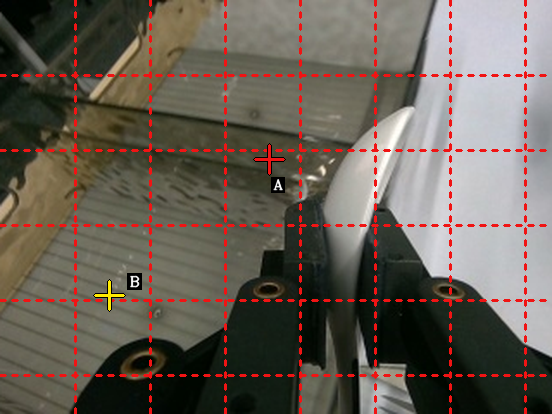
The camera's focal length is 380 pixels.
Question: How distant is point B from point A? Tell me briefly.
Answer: roughly 146 millimetres

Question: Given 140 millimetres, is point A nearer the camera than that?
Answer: no

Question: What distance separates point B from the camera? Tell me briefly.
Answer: Roughly 264 millimetres from the viewpoint.

